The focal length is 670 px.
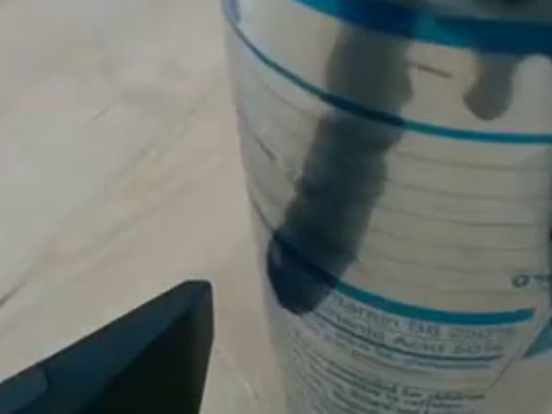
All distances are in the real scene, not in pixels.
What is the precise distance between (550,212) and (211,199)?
12.9 cm

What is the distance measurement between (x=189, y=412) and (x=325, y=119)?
5.4 centimetres

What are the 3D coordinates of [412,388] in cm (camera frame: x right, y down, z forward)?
(1.8, 2.3, 8.5)

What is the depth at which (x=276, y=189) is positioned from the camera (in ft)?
0.241

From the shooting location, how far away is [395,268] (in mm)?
70

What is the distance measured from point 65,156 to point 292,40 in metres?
0.153

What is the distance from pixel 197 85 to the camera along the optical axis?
0.215m

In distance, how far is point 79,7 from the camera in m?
0.249

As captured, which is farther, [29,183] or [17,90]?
[17,90]

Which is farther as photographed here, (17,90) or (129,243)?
(17,90)

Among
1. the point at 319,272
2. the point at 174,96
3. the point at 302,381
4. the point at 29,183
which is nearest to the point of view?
the point at 319,272

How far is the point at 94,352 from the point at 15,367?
8.4 cm

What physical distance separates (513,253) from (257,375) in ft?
0.304

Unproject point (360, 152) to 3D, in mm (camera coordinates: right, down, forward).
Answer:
(8, -5, 61)

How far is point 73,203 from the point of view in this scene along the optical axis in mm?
185

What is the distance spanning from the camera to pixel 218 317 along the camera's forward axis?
0.519 ft

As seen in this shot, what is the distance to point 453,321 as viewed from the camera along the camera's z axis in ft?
0.243

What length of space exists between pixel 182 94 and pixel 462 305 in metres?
0.157

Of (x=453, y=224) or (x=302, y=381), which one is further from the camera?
(x=302, y=381)

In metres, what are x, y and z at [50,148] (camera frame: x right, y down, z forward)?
(-0.065, -0.017, 0.201)

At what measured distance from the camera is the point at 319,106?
0.060 meters

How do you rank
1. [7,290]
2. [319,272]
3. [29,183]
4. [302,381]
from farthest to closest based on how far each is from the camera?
[29,183]
[7,290]
[302,381]
[319,272]

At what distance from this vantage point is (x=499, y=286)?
6.9 cm
